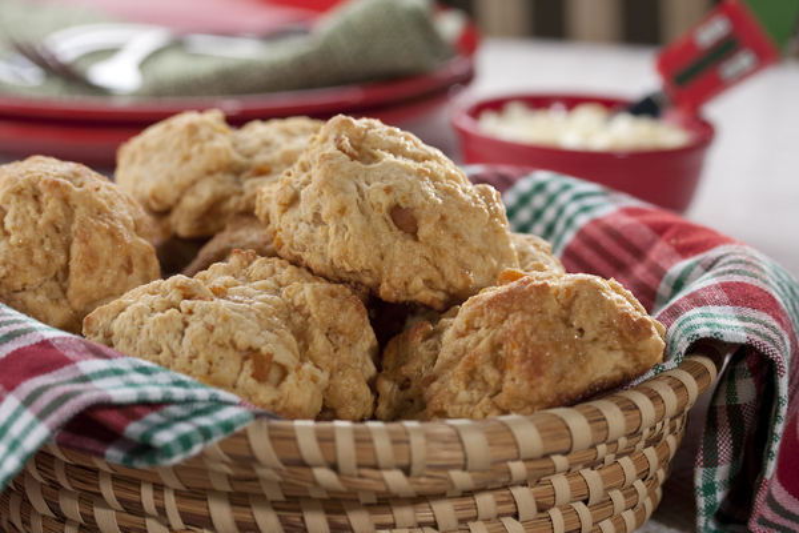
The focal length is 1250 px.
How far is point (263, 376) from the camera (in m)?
0.319
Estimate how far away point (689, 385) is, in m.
0.327
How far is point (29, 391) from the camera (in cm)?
31.1
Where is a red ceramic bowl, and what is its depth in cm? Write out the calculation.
Location: (590, 165)
Edges: (454, 125), (699, 171)
Span in the image = sqrt((699 - 454)^2 + (171 - 125)^2) = 249 px
Real span: about 9.6 cm
Depth = focal length * real span / span in the image = 1250 * 9.6 / 249 = 48.2 cm
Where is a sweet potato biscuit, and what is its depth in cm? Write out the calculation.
Location: (252, 336)
Edges: (97, 309), (372, 360)
Span in the image = sqrt((372 - 97)^2 + (360 - 309)^2) = 280 px
Real span: about 7.3 cm
Depth = focal length * real span / span in the image = 1250 * 7.3 / 280 = 32.6 cm
